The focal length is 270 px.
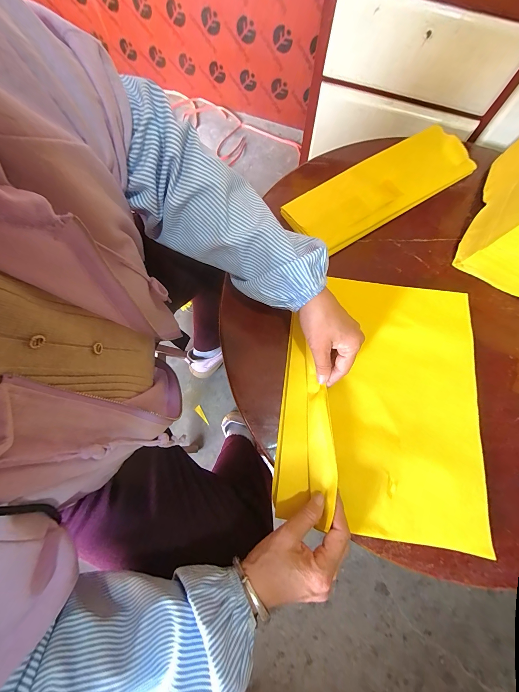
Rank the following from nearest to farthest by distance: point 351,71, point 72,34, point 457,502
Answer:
1. point 72,34
2. point 457,502
3. point 351,71

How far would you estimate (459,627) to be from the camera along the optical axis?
0.721 metres

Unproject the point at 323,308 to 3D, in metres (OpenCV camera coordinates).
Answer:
(0.073, -0.044, 0.307)

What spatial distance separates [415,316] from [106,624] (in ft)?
1.677

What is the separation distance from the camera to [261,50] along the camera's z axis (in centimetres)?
99.5

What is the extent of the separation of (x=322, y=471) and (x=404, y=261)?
36.8 cm

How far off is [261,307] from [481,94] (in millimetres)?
606

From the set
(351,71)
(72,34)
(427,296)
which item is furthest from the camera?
(351,71)

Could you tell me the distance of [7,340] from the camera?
0.595 feet

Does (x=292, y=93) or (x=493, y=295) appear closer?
(x=493, y=295)

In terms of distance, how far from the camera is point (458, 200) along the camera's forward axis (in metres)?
0.507

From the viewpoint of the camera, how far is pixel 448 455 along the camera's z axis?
359 millimetres

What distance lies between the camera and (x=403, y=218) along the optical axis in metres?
0.482

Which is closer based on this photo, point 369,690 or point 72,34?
point 72,34

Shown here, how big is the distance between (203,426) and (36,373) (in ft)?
2.304

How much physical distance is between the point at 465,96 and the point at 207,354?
0.821 m

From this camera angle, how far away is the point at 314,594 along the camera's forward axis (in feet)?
0.869

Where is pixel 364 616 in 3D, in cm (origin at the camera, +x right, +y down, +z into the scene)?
(28.7, 74.0, 73.3)

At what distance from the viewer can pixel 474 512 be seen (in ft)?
1.105

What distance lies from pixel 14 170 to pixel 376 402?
1.408 ft

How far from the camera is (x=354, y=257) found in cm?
45.5

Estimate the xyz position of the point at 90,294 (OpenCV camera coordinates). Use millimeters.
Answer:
(-139, -43, 220)

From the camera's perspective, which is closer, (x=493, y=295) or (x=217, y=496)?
(x=217, y=496)
